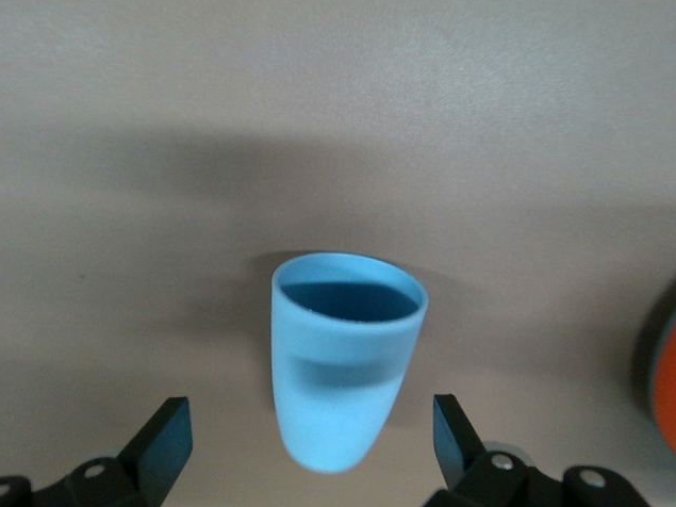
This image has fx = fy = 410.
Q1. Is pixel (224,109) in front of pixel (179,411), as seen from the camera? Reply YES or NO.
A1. NO

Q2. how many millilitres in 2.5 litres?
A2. 2.5 litres is 2500 millilitres.

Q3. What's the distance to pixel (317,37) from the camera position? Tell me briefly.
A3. Maybe 209 millimetres.

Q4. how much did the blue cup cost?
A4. I can't tell the price of the cup from a photo.

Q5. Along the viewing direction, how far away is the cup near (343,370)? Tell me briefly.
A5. It's roughly 196 millimetres from the lens.

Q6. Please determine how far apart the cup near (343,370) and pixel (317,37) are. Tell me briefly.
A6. ~166 millimetres

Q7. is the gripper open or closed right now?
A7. It's open.

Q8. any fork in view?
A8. No, no fork visible.

